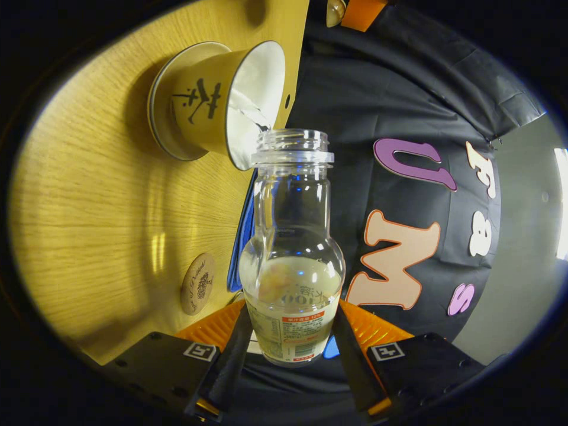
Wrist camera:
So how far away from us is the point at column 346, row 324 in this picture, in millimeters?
It's about 94 millimeters away.

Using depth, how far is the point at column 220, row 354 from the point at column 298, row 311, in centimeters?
Approximately 4.8 centimeters.

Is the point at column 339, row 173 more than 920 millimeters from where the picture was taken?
No

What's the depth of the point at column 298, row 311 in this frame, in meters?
Roughly 0.083 meters.

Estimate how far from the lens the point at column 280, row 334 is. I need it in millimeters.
The depth is 89 millimeters.

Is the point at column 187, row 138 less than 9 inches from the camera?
Yes

